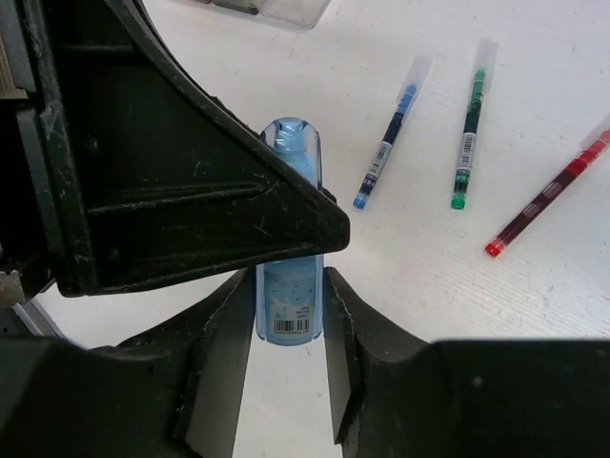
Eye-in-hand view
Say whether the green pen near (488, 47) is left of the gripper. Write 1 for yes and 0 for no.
0
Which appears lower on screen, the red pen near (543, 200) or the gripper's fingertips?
the gripper's fingertips
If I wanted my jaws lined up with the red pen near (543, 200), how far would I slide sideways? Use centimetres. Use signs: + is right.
16.7
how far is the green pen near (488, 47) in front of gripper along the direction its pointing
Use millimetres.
225
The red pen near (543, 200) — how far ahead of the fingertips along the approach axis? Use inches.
3.7
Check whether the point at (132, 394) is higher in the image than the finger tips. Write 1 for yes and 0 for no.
0
